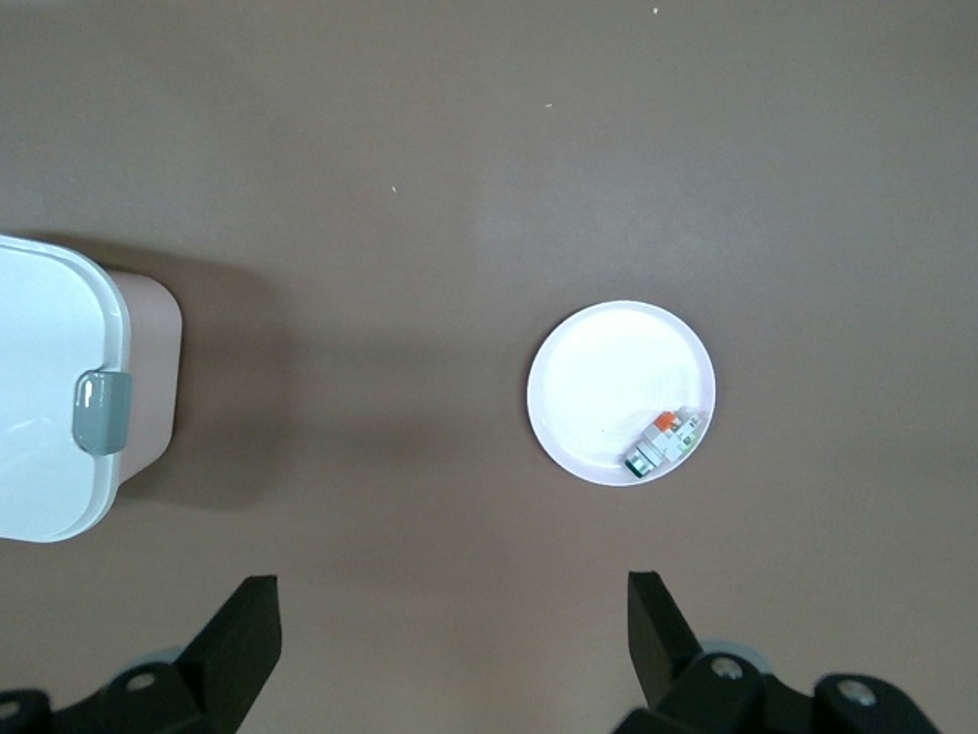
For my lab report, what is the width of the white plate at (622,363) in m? 0.185 m.
